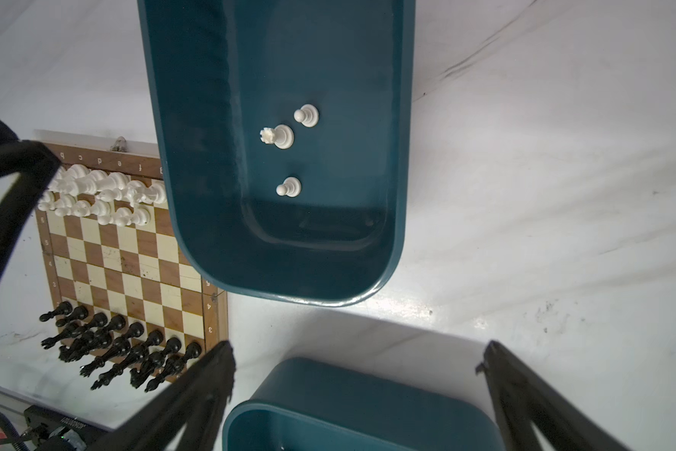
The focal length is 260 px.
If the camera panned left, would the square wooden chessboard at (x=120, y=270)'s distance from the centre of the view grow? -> no
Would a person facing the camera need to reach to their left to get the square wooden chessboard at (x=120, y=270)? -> no
